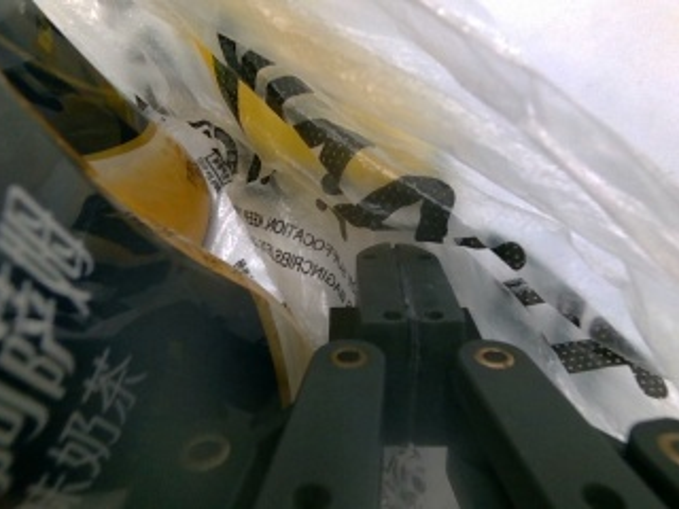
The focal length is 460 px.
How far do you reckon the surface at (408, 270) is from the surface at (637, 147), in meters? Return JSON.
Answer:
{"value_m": 0.065}
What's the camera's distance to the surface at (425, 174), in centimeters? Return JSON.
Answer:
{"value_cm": 11.3}
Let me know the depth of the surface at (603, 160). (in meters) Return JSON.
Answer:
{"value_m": 0.102}
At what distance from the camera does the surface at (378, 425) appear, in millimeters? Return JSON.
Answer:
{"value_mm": 57}
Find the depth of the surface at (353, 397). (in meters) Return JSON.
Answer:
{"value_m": 0.062}
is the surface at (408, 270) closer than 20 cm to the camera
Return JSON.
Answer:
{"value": true}
